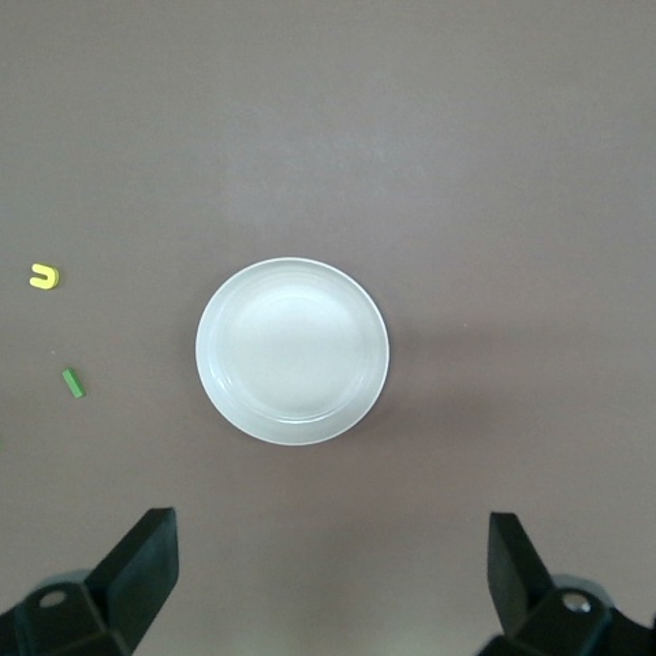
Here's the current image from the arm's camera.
| gripper tip distance to the beige plate at pixel [291, 354] (millimetres) | 409 |
